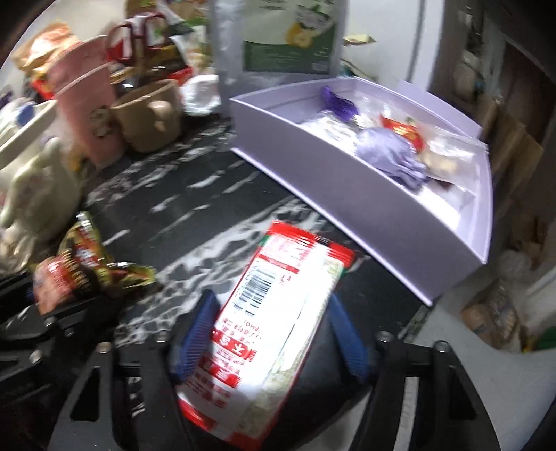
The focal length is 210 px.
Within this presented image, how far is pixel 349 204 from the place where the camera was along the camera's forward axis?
13.1 cm

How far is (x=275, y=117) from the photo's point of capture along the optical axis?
133 millimetres

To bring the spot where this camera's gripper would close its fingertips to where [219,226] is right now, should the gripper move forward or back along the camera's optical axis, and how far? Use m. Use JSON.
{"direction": "forward", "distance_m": 0.024}

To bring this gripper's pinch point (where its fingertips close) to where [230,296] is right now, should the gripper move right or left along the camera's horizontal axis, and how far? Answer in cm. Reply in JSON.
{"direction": "left", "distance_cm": 2.6}

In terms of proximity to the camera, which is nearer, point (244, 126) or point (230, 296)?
point (230, 296)

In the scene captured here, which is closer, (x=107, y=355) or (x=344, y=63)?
(x=107, y=355)

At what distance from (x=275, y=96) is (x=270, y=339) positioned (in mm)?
211

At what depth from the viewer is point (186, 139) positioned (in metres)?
0.229

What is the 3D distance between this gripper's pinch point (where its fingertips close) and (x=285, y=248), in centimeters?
3.0

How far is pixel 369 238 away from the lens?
0.441 feet

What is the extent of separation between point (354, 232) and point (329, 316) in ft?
0.201

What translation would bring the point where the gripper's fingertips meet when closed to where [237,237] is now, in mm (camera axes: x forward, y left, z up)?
(19, 27, 36)

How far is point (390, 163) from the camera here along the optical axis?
162 millimetres

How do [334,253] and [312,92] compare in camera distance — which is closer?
[334,253]

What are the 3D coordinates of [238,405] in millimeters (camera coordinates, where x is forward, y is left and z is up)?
(83, 18, -86)

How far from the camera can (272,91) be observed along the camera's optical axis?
0.177 m

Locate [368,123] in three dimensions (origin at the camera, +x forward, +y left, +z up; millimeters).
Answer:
(198, -106, 126)

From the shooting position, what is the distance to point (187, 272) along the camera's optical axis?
133 millimetres

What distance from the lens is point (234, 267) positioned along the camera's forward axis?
135mm

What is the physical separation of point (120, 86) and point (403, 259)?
39.9 cm

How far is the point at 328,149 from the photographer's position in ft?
0.384

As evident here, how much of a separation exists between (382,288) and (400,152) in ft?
0.400

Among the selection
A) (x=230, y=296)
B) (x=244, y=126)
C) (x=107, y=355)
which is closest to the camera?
(x=107, y=355)

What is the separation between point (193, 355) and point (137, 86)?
346 mm

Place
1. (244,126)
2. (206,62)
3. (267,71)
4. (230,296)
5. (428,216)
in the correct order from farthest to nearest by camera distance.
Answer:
(206,62), (267,71), (244,126), (230,296), (428,216)

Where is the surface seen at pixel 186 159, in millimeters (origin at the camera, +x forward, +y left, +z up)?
(204, 93, 82)

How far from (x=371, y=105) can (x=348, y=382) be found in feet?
1.036
